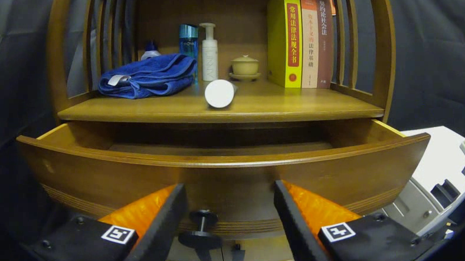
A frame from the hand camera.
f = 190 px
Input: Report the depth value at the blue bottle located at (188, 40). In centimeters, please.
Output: 45.8 centimeters
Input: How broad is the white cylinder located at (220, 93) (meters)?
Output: 0.036 meters
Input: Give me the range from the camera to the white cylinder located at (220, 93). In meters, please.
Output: 0.231 meters
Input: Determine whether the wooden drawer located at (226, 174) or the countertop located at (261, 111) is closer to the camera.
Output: The wooden drawer
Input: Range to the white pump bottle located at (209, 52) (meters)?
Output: 0.492 meters
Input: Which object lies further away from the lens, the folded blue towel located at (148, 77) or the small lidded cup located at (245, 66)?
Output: The small lidded cup
